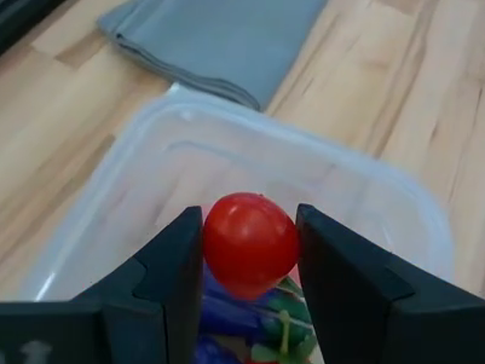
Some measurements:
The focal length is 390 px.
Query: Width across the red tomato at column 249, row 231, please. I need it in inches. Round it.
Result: I'd put it at 1 in.
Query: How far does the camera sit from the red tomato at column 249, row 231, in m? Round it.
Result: About 0.09 m from the camera.
